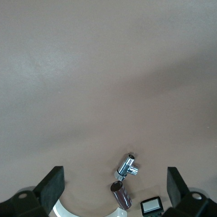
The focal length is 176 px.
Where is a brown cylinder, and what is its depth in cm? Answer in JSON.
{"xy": [121, 195], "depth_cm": 38.6}
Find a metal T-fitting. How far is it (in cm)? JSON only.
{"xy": [128, 166], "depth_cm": 36.7}
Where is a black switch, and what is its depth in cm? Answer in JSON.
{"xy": [151, 206], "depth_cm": 40.9}
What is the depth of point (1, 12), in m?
0.276
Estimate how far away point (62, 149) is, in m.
0.368
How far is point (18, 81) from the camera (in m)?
0.315
